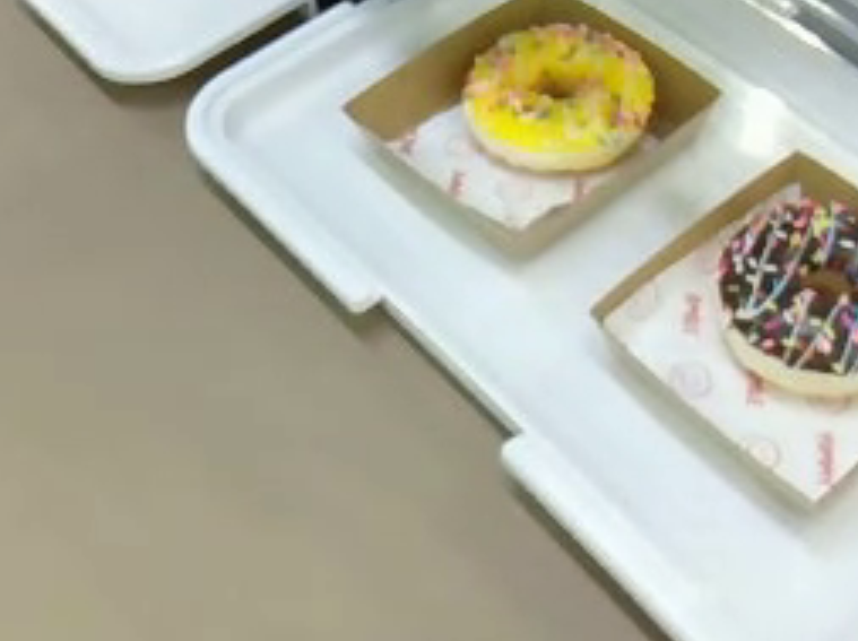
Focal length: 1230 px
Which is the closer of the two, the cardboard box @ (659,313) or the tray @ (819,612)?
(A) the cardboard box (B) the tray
(B)
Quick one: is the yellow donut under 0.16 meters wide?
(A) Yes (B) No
(A)
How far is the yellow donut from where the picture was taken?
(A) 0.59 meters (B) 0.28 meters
(A)
